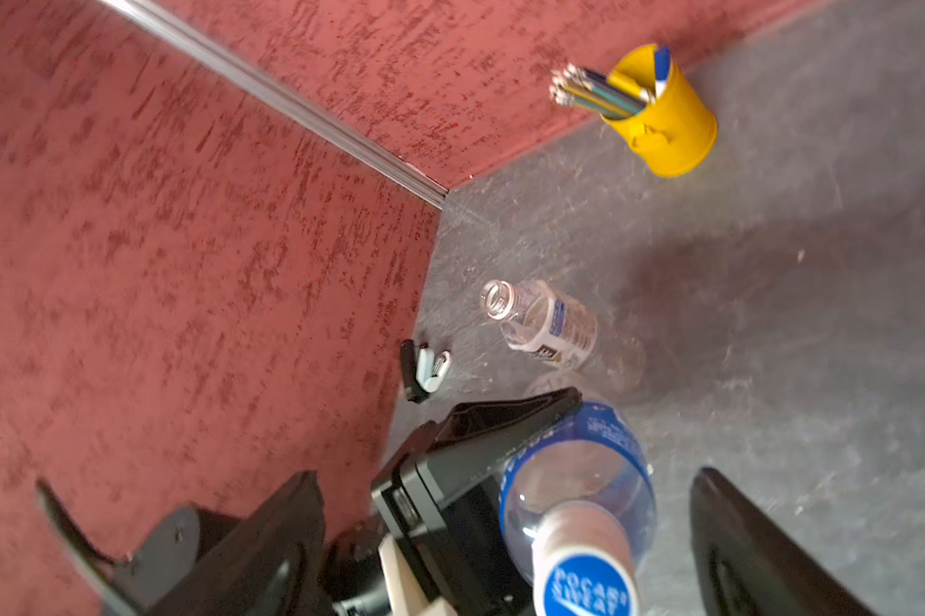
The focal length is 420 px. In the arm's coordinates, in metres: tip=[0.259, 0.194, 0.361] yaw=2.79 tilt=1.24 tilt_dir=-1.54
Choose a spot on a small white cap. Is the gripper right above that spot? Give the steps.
Small white cap: at (584, 588)
Going straight down, the gripper lands at: (874, 549)
Gap right in the image ≈ -0.012 m
Gap up in the image ≈ -0.016 m
Image right, in the arm's axes = (cos(yaw), sin(yaw)) = (cos(2.79), sin(2.79)) = (-0.939, 0.344)
Image up, in the arm's axes = (-sin(yaw), cos(yaw)) = (-0.344, -0.939)
Move = gap right × image right + gap up × image up = -0.012 × (-0.939, 0.344) + (-0.016) × (-0.344, -0.939) = (0.017, 0.011) m
Goal = tip + move = (0.259, 0.194) + (0.017, 0.011) = (0.276, 0.205) m
Distance to move = √(0.017² + 0.011²) = 0.02025 m
Lined up (within 0.02 m)? 0.02025 ≥ 0.02, so no
